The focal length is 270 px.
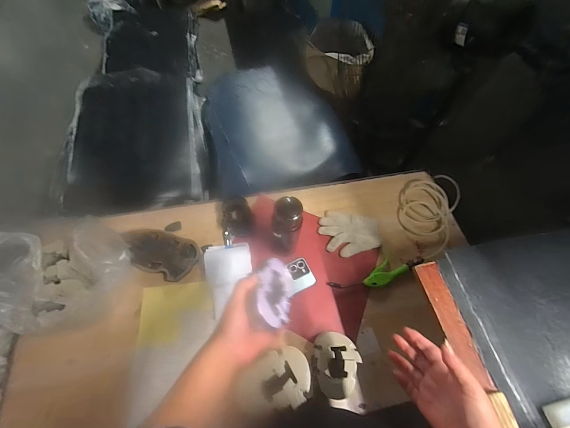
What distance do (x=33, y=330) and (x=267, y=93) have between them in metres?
1.380

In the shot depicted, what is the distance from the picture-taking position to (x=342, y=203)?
33.77 inches

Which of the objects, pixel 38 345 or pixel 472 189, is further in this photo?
pixel 472 189

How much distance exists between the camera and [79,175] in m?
1.224

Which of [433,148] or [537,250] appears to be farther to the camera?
[433,148]

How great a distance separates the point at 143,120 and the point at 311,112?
852 millimetres

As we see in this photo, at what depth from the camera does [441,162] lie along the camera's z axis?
1.086 m

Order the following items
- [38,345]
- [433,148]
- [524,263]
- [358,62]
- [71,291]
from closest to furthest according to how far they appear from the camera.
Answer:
[524,263], [71,291], [38,345], [433,148], [358,62]

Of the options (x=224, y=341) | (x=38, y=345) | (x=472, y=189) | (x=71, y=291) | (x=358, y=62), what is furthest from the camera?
(x=358, y=62)

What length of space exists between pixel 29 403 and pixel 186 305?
0.371 m

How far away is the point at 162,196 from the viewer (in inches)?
48.08

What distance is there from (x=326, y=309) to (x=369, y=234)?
25.3 cm

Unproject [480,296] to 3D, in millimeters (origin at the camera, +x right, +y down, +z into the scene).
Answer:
(343, 144, 466)

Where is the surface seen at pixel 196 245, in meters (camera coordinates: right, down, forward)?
(-0.248, 0.090, 0.749)

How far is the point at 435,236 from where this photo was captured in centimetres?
81.5

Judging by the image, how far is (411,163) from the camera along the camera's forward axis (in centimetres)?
119.9

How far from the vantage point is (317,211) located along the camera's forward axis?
82.9 centimetres

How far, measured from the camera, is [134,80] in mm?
1534

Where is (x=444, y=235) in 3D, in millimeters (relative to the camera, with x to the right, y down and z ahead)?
(484, 64, 810)

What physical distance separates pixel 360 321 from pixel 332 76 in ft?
4.207

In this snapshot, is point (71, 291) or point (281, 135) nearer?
point (71, 291)

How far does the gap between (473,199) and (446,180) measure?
138 mm

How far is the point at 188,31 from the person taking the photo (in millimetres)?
2220
